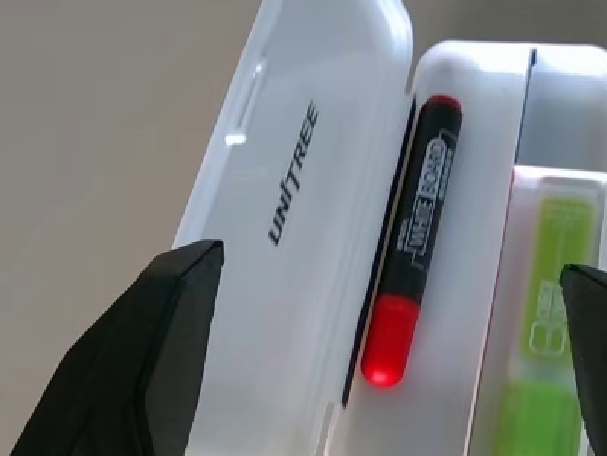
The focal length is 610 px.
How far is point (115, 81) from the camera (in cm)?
34.3
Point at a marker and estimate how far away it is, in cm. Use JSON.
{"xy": [438, 122], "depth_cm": 25.6}
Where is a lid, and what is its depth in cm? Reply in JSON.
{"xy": [299, 163], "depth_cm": 21.4}
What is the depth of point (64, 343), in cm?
27.6
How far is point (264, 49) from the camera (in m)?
0.187
